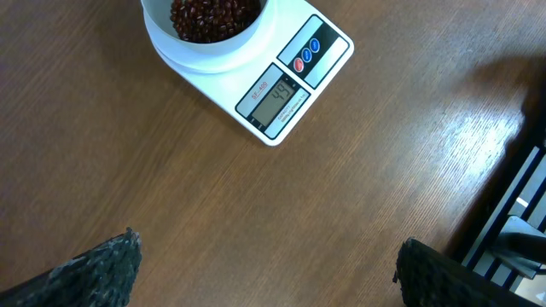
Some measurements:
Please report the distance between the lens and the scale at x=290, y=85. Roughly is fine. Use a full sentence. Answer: The distance between the lens and the scale at x=290, y=85 is 31 cm.
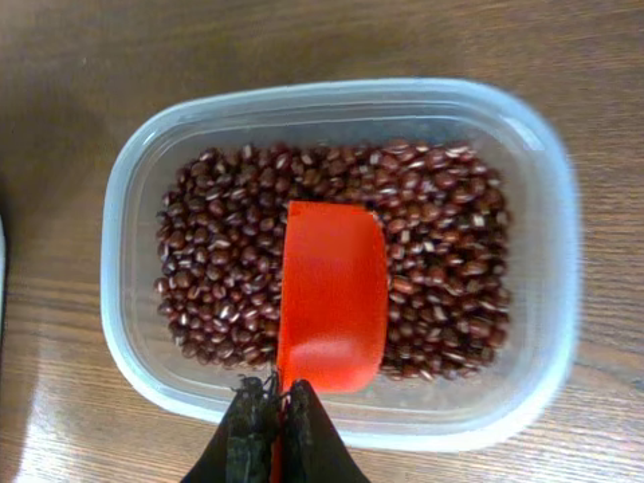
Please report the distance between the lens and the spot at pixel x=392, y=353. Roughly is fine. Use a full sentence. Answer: The distance between the lens and the spot at pixel x=392, y=353 is 18 cm.
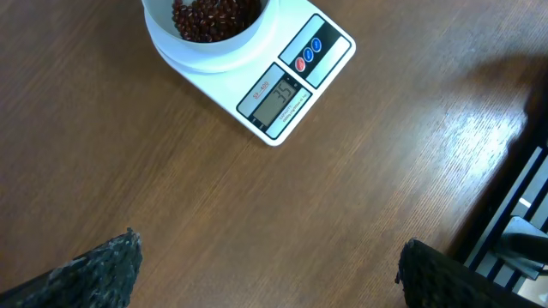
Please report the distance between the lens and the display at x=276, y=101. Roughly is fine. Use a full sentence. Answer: The distance between the lens and the display at x=276, y=101 is 30 cm.
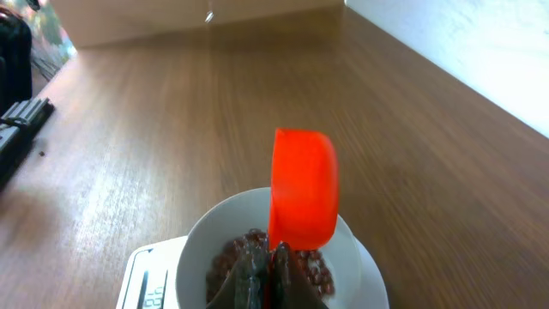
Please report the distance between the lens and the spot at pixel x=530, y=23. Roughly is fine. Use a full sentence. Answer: The distance between the lens and the spot at pixel x=530, y=23 is 35 cm.
